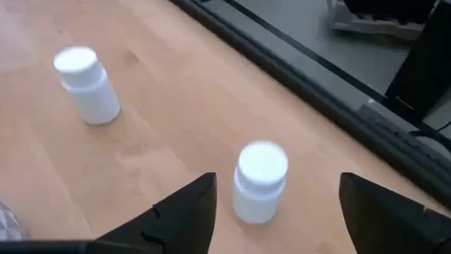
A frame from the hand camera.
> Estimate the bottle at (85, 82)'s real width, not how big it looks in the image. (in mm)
36 millimeters.
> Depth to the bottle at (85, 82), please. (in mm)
255 millimeters.
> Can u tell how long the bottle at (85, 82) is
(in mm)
79 millimeters.
